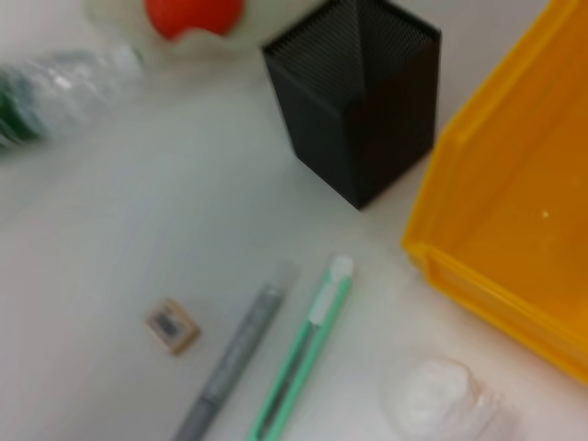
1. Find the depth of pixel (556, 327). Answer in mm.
267 mm
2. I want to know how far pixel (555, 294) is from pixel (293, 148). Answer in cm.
19.4 cm
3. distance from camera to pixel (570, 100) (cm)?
36.8 cm
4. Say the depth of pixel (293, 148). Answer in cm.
39.7 cm
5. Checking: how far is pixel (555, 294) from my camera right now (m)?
0.330 m
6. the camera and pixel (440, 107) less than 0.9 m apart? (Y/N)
Y
